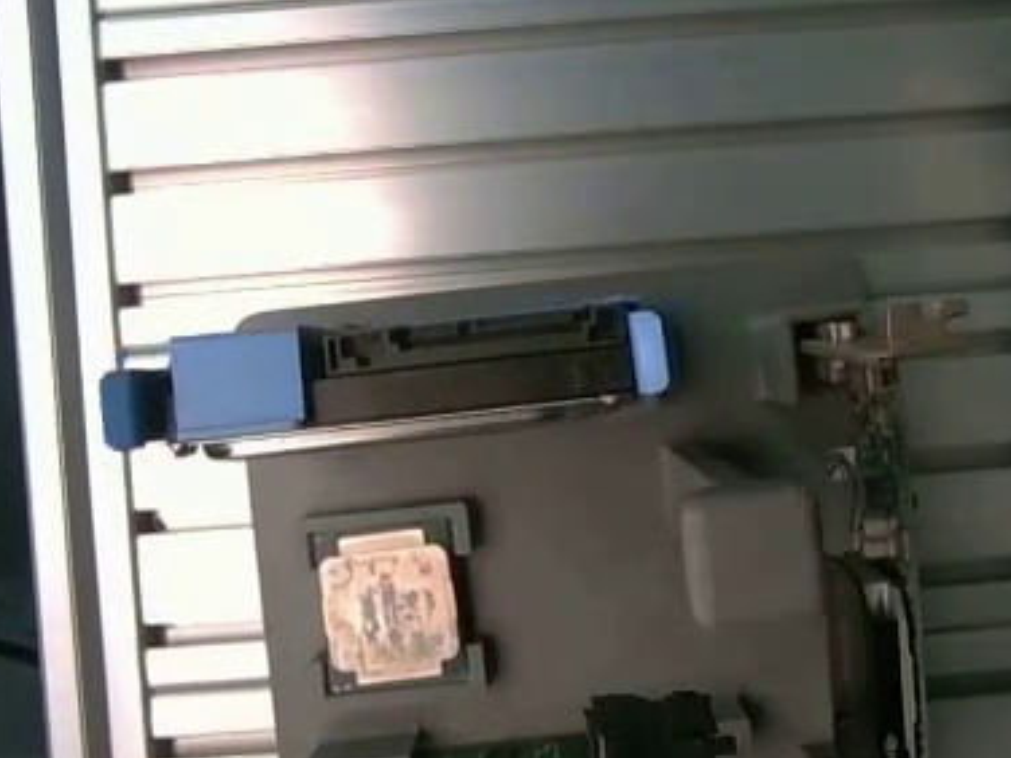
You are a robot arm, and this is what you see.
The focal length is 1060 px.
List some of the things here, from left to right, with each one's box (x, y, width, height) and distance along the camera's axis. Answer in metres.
black and blue bracket: [99, 304, 573, 148]; 0.210 m
computer processor: [304, 503, 180, 193]; 0.347 m

